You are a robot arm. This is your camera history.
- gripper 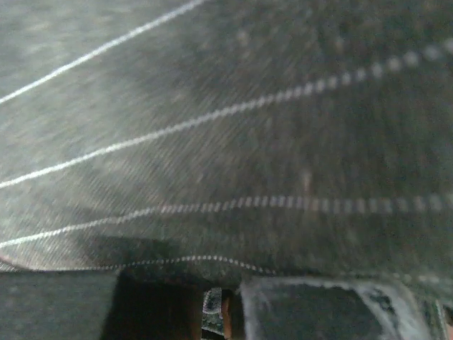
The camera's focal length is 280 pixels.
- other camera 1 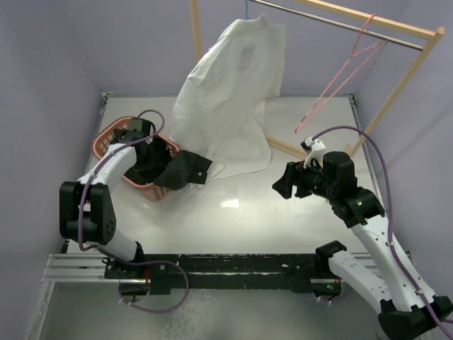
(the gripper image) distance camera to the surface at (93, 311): 1.3 in
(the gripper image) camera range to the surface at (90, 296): 1.3 in
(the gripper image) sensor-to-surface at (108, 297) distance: 1.3 in
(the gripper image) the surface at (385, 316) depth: 1.2 in
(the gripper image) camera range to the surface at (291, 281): 1.3 in
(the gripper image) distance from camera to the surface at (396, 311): 1.2 in
